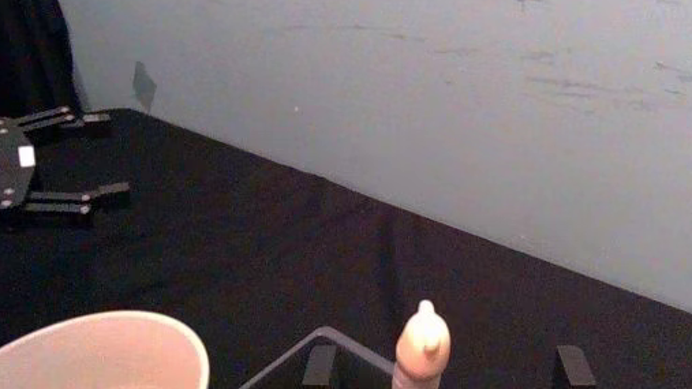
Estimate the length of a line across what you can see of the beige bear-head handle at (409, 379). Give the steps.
Actual size ≈ 1.6 cm
Endpoints: (392, 377), (438, 383)
Apparent size = √((438 − 392)² + (383 − 377)²) = 46 px
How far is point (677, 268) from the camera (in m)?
0.416
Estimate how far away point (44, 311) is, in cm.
41.9
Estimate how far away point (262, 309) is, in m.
0.419
